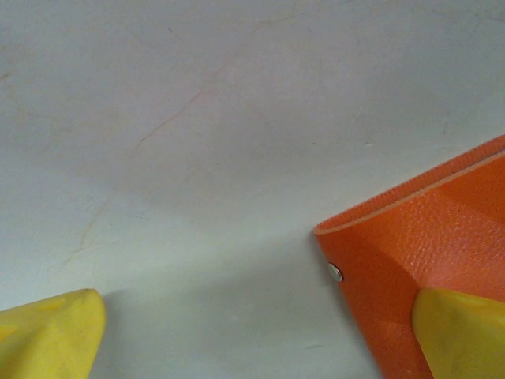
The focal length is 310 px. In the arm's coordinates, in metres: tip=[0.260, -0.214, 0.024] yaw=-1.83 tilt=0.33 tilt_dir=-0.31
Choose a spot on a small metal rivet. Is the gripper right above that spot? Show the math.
Small metal rivet: pixel (335, 272)
Going straight down, the gripper lands at: (257, 291)
Error right in the image ≈ 0.024 m
Error up in the image ≈ 0.008 m
Image right, in the arm's axes = (cos(yaw), sin(yaw)) = (cos(-1.83), sin(-1.83)) = (-0.256, -0.967)
Image up, in the arm's axes = (-sin(yaw), cos(yaw)) = (0.967, -0.256)
Move = error right × image right + error up × image up = 0.024 × (-0.256, -0.967) + 0.008 × (0.967, -0.256) = (0.002, -0.025) m
Goal = tip + move = (0.260, -0.214) + (0.002, -0.025) = (0.262, -0.239) m
Distance to move = √(0.002² + (-0.025)²) = 0.025 m
Lined up (within 0.02 m)? 0.025 ≥ 0.02, so no
